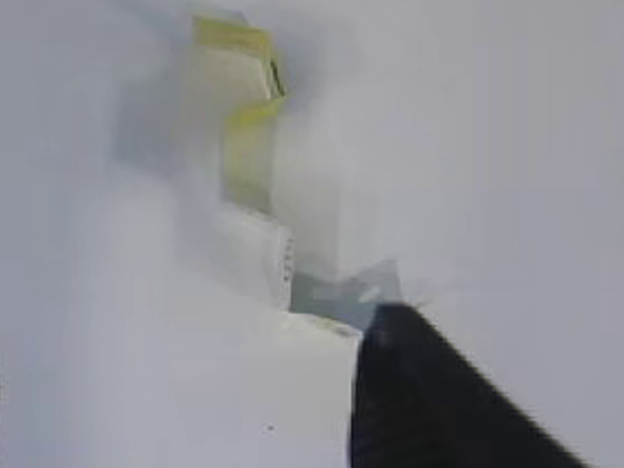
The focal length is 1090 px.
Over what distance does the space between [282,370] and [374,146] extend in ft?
0.255

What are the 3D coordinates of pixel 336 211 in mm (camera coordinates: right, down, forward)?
(8, -7, 359)

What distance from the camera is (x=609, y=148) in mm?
373

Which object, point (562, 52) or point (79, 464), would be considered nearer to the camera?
point (79, 464)

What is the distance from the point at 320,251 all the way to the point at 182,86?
0.230ft

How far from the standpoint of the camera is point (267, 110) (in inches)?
13.72

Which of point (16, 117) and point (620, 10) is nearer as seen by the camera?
point (16, 117)

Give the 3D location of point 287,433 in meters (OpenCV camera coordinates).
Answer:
(-0.008, 0.061, 0.352)

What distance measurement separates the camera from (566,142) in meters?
0.371

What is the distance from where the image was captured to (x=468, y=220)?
365mm

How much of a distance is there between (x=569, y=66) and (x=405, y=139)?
60 millimetres

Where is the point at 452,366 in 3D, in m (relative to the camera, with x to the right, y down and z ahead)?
(0.013, 0.012, 0.106)

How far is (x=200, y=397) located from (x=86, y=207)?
0.228 feet

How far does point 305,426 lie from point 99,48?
0.137 m

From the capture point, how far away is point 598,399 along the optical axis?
0.366m

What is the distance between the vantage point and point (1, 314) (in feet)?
1.123

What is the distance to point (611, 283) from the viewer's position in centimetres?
37.0

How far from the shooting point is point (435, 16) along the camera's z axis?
368 mm

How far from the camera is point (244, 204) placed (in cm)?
35.6

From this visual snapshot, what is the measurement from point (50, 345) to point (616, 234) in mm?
184
